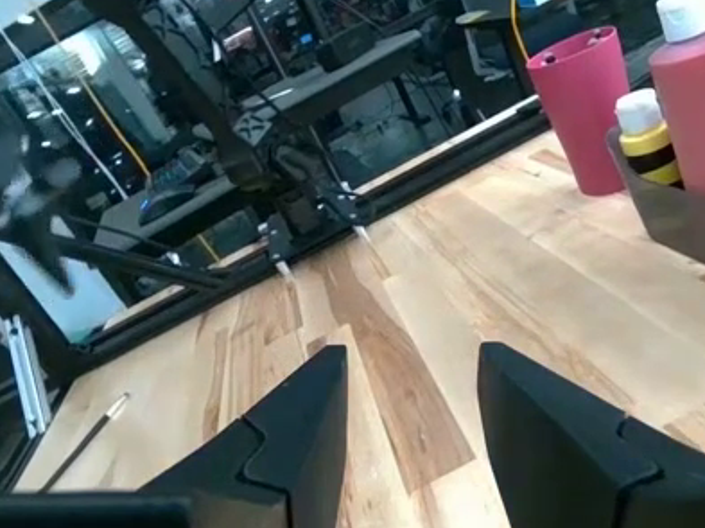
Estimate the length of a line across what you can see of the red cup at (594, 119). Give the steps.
Real span ≈ 14.3 cm
Edges: (568, 40), (618, 190)
Apparent span = √((618 - 568)² + (190 - 40)²) = 158 px
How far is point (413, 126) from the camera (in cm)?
399.9
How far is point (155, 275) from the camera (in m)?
0.750
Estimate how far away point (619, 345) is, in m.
0.353
